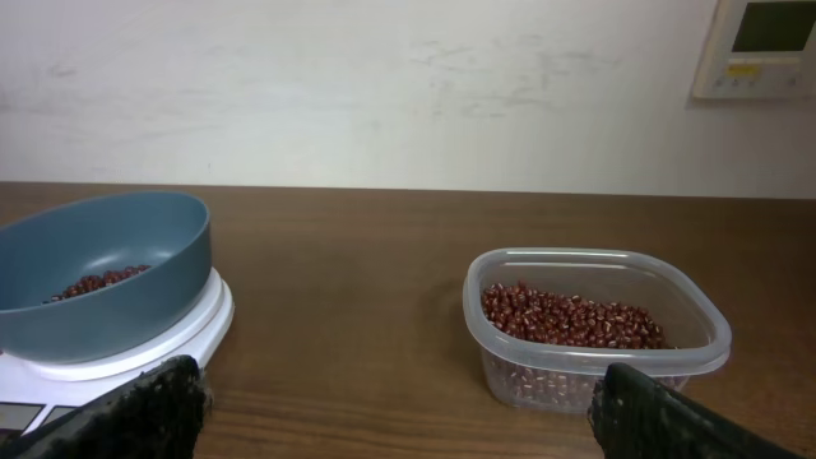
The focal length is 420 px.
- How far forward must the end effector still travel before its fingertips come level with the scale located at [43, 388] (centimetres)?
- 13.7cm
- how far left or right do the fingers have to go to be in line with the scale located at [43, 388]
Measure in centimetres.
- left 24.8cm
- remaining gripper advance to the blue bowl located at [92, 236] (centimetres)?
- 25.5cm
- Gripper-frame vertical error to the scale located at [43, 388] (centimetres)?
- down 14.5cm
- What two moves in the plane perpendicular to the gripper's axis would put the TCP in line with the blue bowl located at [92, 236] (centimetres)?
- left 27.9cm, down 8.6cm
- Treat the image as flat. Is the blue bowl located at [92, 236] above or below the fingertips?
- above
